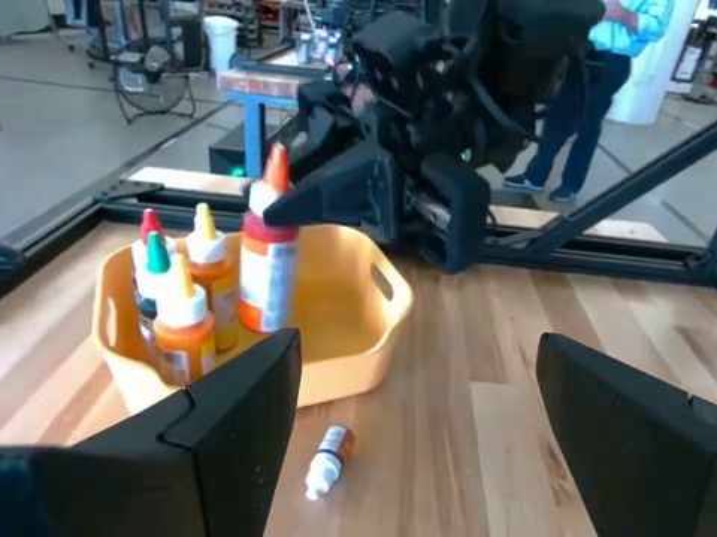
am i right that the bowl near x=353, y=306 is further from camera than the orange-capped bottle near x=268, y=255 yes
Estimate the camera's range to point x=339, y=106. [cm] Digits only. 33.2
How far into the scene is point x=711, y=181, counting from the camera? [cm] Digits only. 351.1
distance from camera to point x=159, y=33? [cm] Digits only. 472.0
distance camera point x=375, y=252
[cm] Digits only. 39.3
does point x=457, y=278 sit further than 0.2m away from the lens yes
